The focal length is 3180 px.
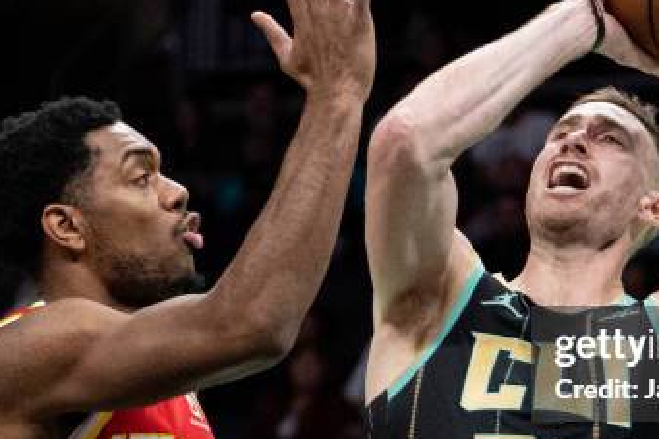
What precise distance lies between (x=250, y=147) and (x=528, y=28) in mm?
12487

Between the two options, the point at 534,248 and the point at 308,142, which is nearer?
the point at 308,142

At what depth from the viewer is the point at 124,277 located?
20.8ft

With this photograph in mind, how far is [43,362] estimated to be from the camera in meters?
5.77

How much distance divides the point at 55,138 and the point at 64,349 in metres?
0.85

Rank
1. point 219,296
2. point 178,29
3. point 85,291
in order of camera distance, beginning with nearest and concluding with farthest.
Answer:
point 219,296, point 85,291, point 178,29

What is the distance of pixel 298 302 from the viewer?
17.3 ft

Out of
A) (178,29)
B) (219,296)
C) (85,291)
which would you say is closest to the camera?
(219,296)

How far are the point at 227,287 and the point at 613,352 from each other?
130cm

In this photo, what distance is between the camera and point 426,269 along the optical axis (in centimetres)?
626

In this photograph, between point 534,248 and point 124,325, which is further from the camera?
point 534,248

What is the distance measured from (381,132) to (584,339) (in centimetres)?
63

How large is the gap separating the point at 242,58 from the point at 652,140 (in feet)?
52.0

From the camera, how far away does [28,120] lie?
6592 mm

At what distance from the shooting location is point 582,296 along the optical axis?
6599 millimetres

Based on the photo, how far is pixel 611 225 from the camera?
6.74 meters

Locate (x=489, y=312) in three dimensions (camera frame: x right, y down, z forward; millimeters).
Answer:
(321, 186, 6370)

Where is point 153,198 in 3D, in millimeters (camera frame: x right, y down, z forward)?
(-354, -43, 6432)

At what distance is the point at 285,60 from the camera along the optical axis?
5457 millimetres

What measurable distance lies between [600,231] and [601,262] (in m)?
0.07

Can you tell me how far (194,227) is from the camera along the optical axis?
660 centimetres

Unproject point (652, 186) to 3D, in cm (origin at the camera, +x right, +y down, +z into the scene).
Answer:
(70, -7, 693)
